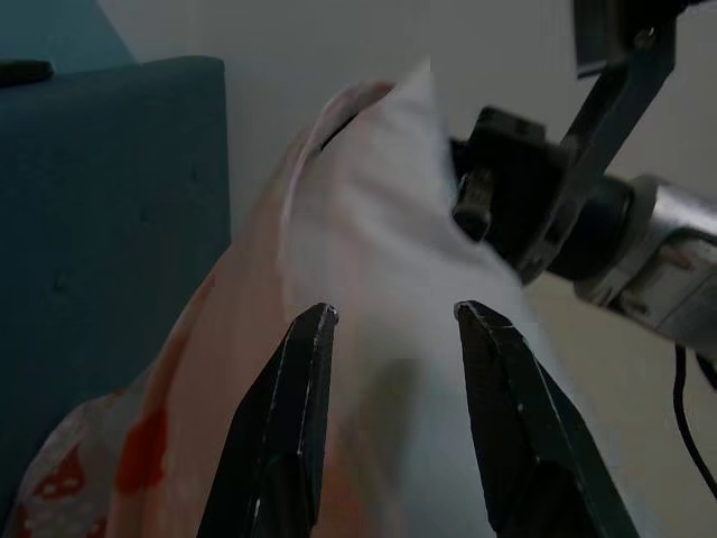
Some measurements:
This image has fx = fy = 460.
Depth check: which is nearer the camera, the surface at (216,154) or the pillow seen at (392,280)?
the pillow seen at (392,280)
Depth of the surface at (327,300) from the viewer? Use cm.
13.0 centimeters
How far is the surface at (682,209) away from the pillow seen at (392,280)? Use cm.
15.0 centimeters
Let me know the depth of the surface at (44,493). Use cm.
51.1 centimeters
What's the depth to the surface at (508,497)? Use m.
0.075 meters
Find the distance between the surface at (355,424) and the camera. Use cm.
10.9 centimeters
